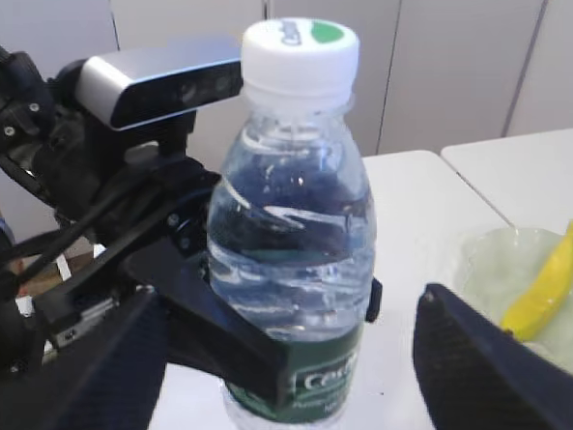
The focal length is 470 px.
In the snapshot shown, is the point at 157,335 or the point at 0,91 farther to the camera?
the point at 0,91

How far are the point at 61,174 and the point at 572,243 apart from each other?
583mm

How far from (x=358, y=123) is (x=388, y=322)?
3.517ft

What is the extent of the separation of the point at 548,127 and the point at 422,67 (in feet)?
1.463

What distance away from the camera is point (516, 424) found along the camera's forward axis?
72 mm

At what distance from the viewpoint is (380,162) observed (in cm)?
86.8

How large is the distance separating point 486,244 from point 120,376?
593 mm

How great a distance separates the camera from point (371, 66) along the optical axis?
144.3cm

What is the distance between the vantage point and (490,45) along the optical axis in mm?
1440

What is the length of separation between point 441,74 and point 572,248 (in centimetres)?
102.5

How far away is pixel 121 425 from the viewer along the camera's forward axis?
0.093 metres

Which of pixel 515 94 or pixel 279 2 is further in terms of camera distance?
pixel 515 94

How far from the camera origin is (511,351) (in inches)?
3.38

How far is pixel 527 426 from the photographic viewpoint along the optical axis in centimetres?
6.9

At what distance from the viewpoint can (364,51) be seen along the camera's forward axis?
140.6 cm

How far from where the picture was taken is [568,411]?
0.220 feet

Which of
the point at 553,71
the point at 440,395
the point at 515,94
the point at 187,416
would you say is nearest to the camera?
the point at 440,395

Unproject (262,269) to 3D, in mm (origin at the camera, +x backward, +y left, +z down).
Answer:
(-163, 8, 19)

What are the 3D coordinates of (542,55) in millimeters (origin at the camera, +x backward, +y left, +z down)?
(-1436, -783, -488)

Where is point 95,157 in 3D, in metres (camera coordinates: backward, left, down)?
(-0.245, 0.098, -0.030)

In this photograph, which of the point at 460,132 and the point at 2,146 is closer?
the point at 2,146

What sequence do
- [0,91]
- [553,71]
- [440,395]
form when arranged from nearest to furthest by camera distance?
[440,395] < [0,91] < [553,71]
